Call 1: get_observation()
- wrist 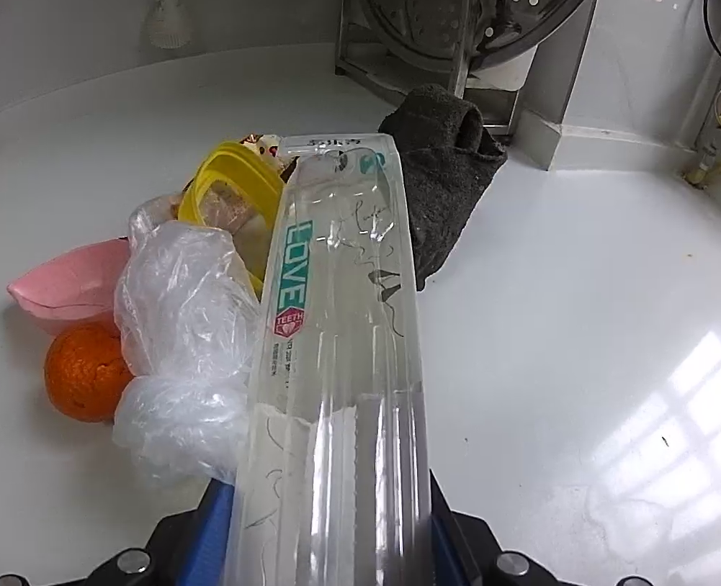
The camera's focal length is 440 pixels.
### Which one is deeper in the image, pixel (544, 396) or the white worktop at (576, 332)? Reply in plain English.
The white worktop at (576, 332) lies farther out.

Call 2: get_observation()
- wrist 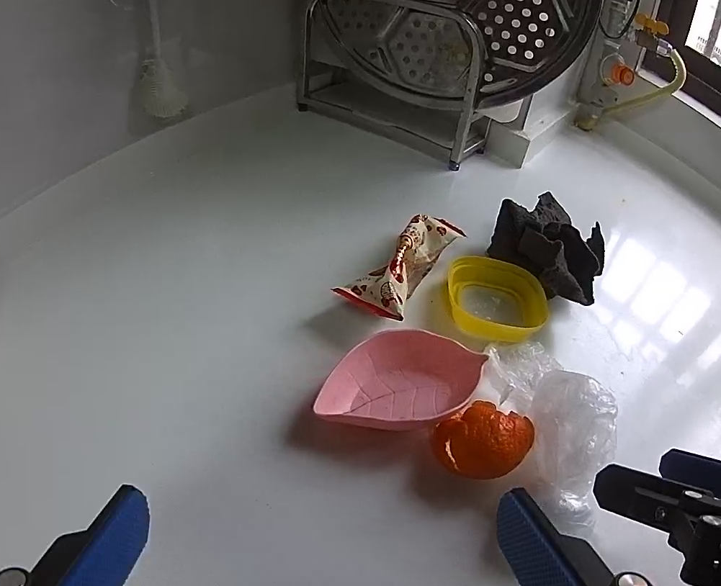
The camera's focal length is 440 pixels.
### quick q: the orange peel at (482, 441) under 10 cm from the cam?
no

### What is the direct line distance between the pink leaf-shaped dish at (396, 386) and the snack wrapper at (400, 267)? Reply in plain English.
7.9 cm

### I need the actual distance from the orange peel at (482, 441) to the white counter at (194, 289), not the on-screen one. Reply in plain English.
Around 21.1 cm.

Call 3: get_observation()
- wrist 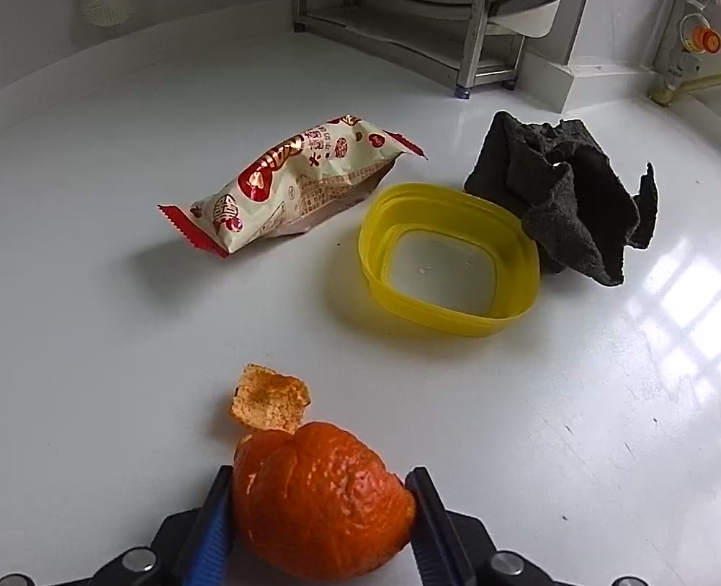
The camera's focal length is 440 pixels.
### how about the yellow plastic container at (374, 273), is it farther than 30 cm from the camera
no

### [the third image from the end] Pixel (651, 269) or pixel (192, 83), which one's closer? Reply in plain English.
Pixel (651, 269) is closer.

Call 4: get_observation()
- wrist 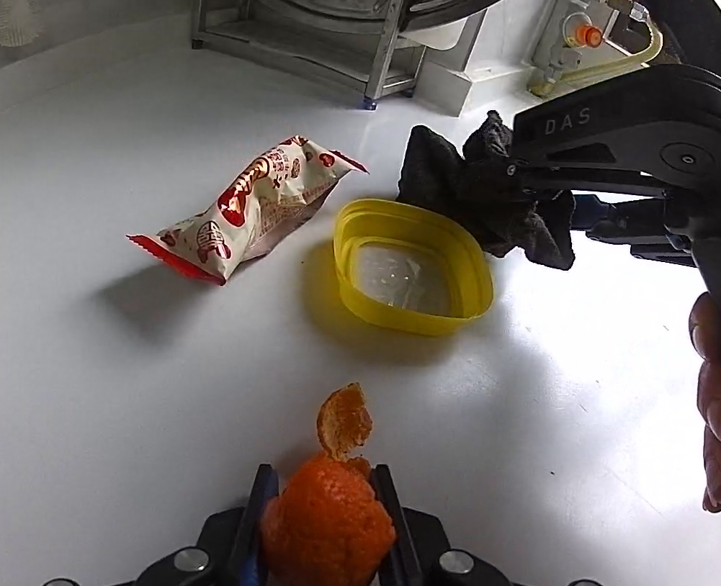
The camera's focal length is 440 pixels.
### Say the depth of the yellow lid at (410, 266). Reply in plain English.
21.3 cm or so.

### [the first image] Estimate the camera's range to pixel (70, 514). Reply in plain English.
It's roughly 12.1 cm from the lens.

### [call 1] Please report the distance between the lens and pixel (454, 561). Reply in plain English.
Its depth is about 7.4 cm.

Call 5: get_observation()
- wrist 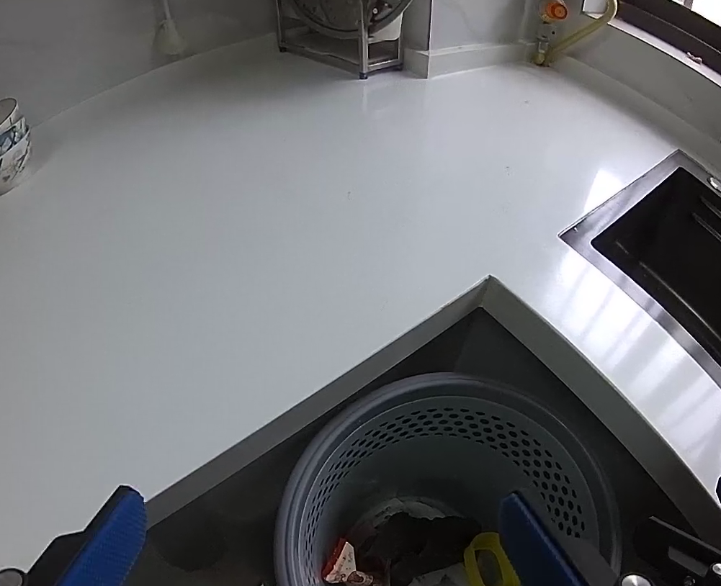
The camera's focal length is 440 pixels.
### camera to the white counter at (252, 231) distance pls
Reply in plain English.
It's roughly 35.9 cm from the lens.

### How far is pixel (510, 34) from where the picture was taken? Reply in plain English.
Roughly 67.4 cm.

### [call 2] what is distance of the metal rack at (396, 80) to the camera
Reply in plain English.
Somewhere near 43.7 cm.

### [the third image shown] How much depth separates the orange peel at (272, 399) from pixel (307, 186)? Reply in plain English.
Approximately 5.4 cm.

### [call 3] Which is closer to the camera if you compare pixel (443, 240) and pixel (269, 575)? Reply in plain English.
Pixel (269, 575), by the look of it.

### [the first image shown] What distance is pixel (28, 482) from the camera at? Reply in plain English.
The depth is 12.5 cm.

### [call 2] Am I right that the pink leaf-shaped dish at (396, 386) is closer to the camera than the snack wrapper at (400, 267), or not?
yes

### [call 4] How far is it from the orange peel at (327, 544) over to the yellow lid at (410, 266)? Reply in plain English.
~15.6 cm

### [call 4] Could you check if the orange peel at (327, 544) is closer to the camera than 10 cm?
yes

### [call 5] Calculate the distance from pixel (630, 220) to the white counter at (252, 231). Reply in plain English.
37.9 cm or so.

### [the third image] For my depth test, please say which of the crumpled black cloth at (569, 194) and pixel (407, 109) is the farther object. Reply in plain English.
I'd go with pixel (407, 109).

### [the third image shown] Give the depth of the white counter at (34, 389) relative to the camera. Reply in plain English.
Somewhere near 12.9 cm.

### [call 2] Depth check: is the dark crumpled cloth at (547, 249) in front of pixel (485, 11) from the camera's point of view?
yes

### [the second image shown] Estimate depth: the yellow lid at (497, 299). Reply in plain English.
It's 31.6 cm away.

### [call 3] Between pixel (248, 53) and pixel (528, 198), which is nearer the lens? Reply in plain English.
Pixel (528, 198) is in front.

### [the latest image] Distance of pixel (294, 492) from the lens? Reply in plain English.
Maybe 28.1 cm.

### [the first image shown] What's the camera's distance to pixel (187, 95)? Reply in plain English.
Around 41.1 cm.

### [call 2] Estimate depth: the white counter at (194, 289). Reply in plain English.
The camera is 29.1 cm from the white counter at (194, 289).

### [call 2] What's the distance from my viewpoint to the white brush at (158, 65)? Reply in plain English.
Depth: 33.9 cm.

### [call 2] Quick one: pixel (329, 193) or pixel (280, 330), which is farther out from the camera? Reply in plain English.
That's pixel (329, 193).

